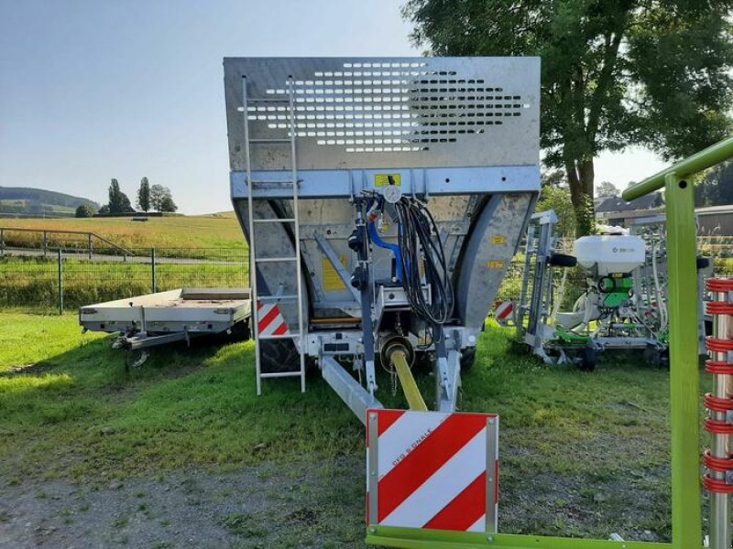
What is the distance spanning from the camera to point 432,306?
356 cm

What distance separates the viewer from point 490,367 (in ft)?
21.2

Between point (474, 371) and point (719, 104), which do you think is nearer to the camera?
point (474, 371)

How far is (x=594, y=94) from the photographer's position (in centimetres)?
1238

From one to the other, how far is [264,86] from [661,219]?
16.6ft

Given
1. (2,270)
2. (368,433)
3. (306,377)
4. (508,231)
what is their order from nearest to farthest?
(368,433)
(508,231)
(306,377)
(2,270)

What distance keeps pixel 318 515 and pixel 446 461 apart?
3.78ft

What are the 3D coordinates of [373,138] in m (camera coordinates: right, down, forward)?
(0.05, -1.00, 4.07)

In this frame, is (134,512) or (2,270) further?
(2,270)

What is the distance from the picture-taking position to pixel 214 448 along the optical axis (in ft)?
13.6

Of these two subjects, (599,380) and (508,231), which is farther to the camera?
(599,380)

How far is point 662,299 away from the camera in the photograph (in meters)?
7.12

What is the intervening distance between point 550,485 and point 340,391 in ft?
4.83

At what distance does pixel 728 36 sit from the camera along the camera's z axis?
457 inches

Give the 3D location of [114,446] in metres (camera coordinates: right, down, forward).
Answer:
(-1.92, 1.31, 4.22)

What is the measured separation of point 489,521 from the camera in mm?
2369

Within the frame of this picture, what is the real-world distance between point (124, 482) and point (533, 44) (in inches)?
477

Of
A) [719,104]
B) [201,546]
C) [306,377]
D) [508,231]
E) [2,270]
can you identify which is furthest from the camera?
[2,270]

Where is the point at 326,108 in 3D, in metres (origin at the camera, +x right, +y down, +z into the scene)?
(-0.29, -1.20, 4.00)

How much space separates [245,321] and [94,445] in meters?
3.93

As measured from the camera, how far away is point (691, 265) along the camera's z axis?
1.67 meters

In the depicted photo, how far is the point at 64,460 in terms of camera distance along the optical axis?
4.00m

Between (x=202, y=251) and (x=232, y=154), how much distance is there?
15093 mm
